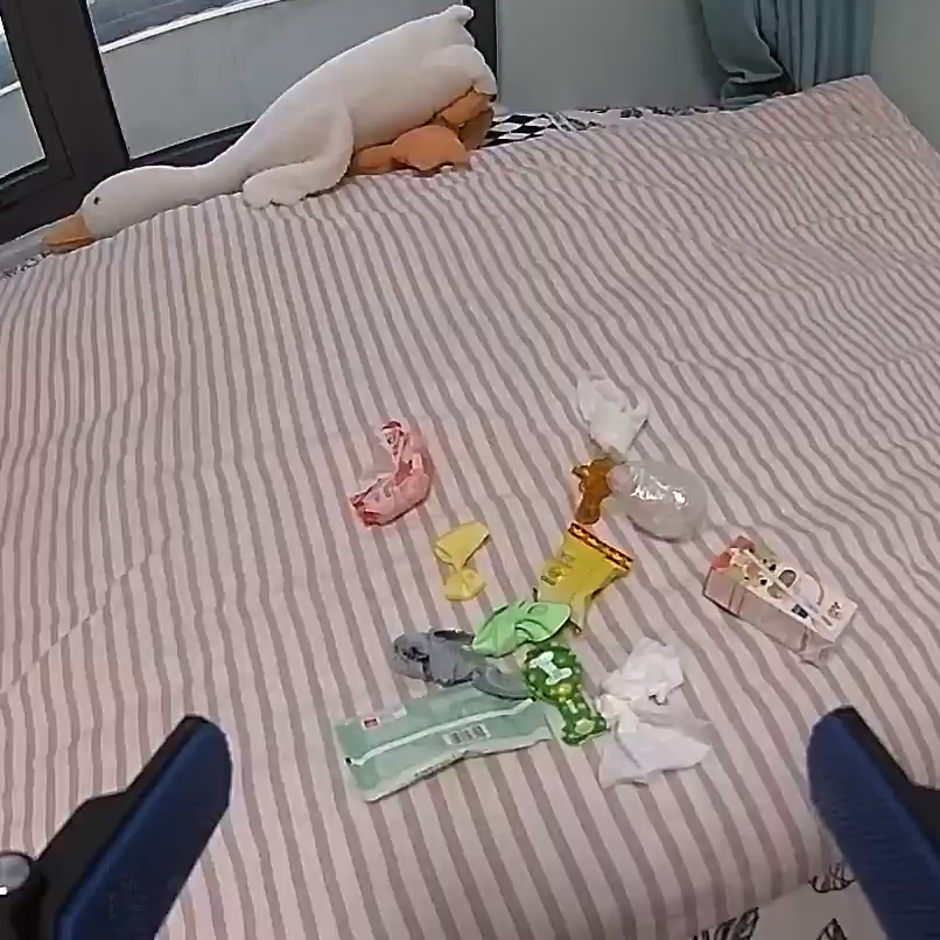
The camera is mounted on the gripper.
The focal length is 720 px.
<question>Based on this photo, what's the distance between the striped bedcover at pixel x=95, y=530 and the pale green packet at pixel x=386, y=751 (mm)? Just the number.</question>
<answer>396</answer>
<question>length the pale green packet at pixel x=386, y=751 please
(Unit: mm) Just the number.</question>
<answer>147</answer>
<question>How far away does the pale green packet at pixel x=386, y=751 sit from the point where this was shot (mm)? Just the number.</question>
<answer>499</answer>
